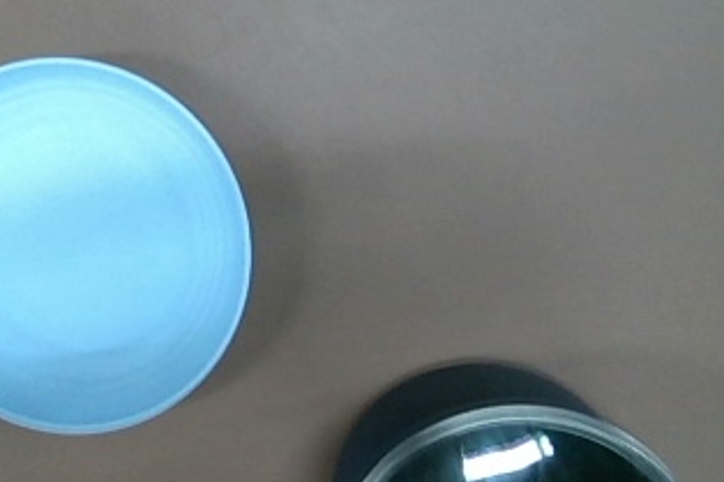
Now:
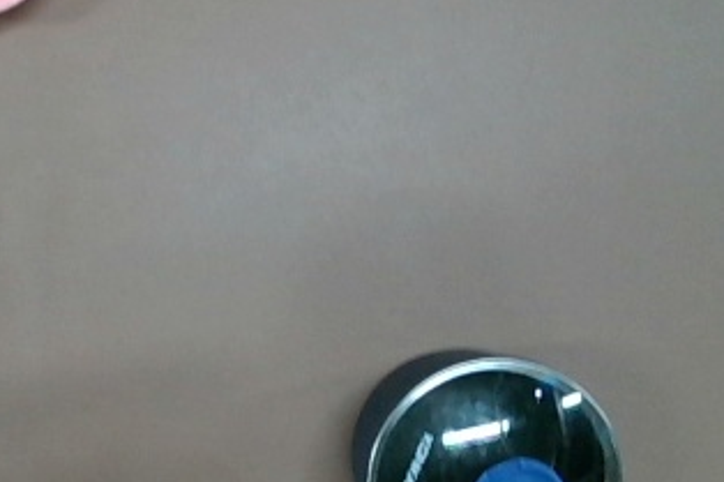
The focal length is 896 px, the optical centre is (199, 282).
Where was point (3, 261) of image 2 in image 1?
out of view
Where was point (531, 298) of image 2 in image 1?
[584, 289]
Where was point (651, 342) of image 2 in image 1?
out of view
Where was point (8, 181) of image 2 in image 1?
out of view
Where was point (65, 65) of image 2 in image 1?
out of view
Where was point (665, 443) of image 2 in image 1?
out of view
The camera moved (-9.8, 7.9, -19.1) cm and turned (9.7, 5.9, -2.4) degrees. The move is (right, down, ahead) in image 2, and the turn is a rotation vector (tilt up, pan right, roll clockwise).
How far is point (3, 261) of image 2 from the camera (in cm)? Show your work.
Same point in image 1: out of view, so can't triangulate
Estimated depth ≈ 66.9 cm
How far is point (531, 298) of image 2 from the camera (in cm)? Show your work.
Same point in image 1: (584, 289)
Lens distortion: small
With the camera's turn undone = (584, 289) rotated by (-9.7, -5.9, 2.4) degrees = (481, 453)
Shift in y = 453 − 298 = 155 px
Pixels from centre = 453 − 282 = 171 px
Depth = (focal length × move down − pixels from centre × move ahead) / shift = (896 × 7.9 − 171 × (-19.1)) / 155 = (7078.4 − (-3266.1)) / 155 = 10344.5 / 155 = 66.7 cm
